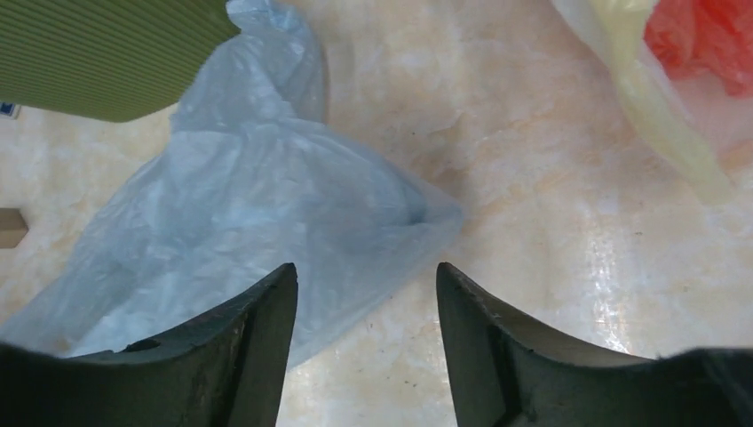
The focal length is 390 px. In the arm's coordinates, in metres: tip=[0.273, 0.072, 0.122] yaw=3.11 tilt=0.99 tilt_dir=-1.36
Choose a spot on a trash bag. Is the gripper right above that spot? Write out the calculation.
Trash bag: at (262, 193)
Going straight down, the gripper lands at: (425, 260)
Error right in the image: about -0.100 m
Error up in the image: about 0.043 m
Image right, in the arm's axes = (cos(yaw), sin(yaw)) = (cos(3.11), sin(3.11)) = (-1.000, 0.032)
Image up, in the arm's axes = (-sin(yaw), cos(yaw)) = (-0.032, -1.000)
Move = error right * image right + error up * image up = -0.100 * (-1.000, 0.032) + 0.043 * (-0.032, -1.000) = (0.099, -0.046) m
Goal = tip + move = (0.273, 0.072) + (0.099, -0.046) = (0.372, 0.026) m
Distance to move = sqrt(0.099^2 + (-0.046)^2) = 0.109 m
Lined up (within 0.02 m)? 0.109 >= 0.02, so no
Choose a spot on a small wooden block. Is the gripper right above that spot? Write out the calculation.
Small wooden block: at (14, 229)
Going straight down, the gripper lands at: (425, 260)
Error right in the image: about -0.406 m
Error up in the image: about 0.023 m
Image right, in the arm's axes = (cos(yaw), sin(yaw)) = (cos(3.11), sin(3.11)) = (-1.000, 0.032)
Image up, in the arm's axes = (-sin(yaw), cos(yaw)) = (-0.032, -1.000)
Move = error right * image right + error up * image up = -0.406 * (-1.000, 0.032) + 0.023 * (-0.032, -1.000) = (0.405, -0.036) m
Goal = tip + move = (0.273, 0.072) + (0.405, -0.036) = (0.678, 0.036) m
Distance to move = sqrt(0.405^2 + (-0.036)^2) = 0.407 m
Lined up (within 0.02 m)? 0.407 >= 0.02, so no
